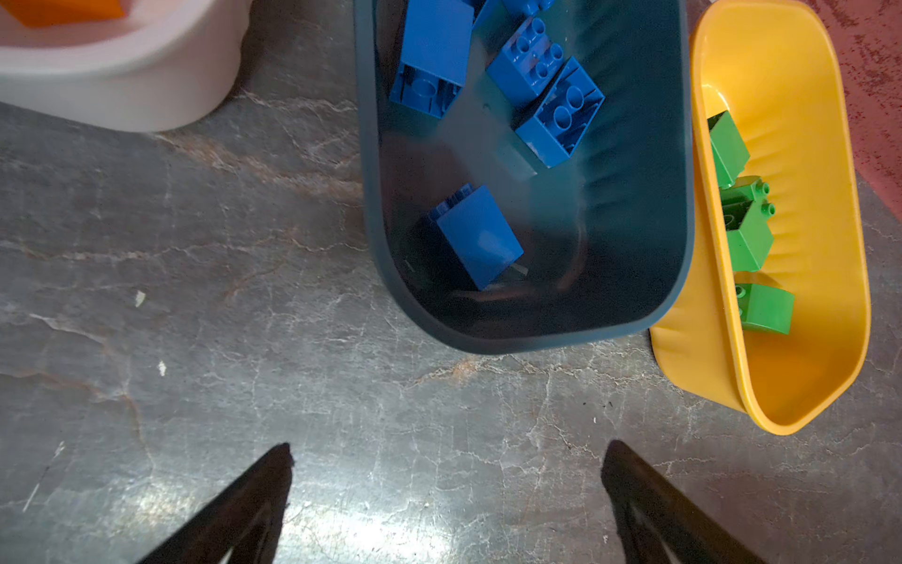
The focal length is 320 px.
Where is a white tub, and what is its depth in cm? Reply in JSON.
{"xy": [142, 71], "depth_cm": 9.1}
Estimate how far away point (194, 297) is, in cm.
14.1
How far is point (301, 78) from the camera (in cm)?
15.7
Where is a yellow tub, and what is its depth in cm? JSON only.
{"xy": [765, 67], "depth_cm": 23.9}
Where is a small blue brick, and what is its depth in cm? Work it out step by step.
Location: (552, 130)
Opposite edges: (535, 153), (591, 79)
Span in the image = √((591 - 535)² + (153 - 79)²) = 93 px
Real span ≈ 5.4 cm
Distance from the camera = focal length · real span / span in the image = 320 · 5.4 / 93 = 18.6 cm
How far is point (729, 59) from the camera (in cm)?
23.8
